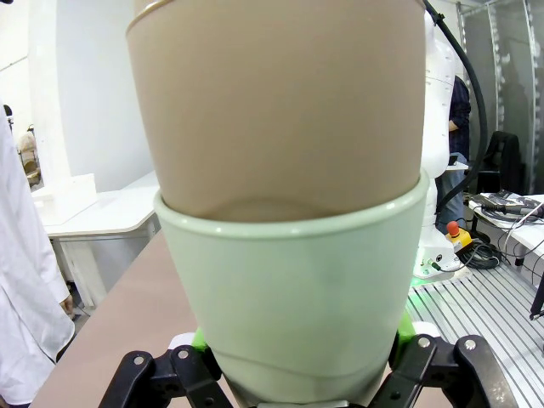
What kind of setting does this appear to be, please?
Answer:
It appears to be an indoor lab or workshop with white tables and robotic equipment.
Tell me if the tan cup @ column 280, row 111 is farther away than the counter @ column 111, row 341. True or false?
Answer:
False
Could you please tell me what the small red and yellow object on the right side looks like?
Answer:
An emergency stop button
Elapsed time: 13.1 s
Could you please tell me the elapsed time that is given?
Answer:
The elapsed time given is 13.1 s.
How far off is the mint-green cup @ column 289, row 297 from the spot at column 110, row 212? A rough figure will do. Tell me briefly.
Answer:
The distance is about 4 feet.
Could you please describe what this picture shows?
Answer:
A gripper with black fingers holds a pale green cup with a tan cup stacked in it, in a workspace with white tables, people and robotic equipment behind.
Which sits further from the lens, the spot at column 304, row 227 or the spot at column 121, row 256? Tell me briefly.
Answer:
It would be the spot at column 121, row 256.
